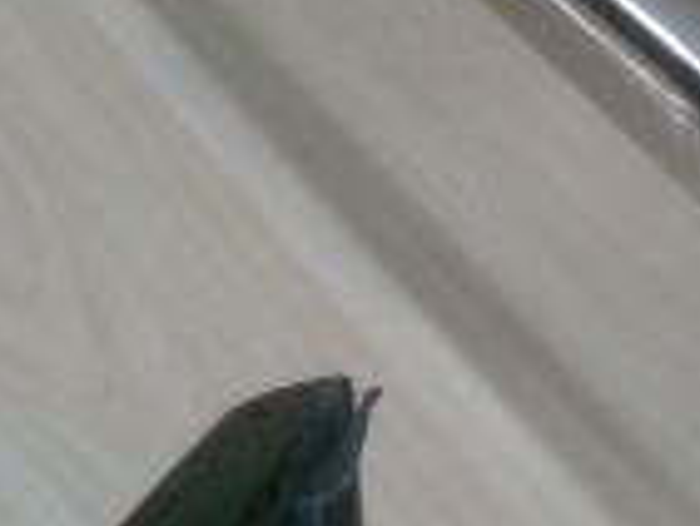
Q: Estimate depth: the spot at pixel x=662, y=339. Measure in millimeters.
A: roughly 195 millimeters
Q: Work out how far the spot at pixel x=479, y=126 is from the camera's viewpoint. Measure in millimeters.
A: roughly 229 millimeters
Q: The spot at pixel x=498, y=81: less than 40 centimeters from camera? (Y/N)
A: Y
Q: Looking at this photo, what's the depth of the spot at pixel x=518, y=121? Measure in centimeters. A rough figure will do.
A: roughly 23 centimeters
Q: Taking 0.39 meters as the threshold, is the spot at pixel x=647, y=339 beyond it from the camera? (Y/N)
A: N
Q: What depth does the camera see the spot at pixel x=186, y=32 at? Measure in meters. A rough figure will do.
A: roughly 0.26 meters
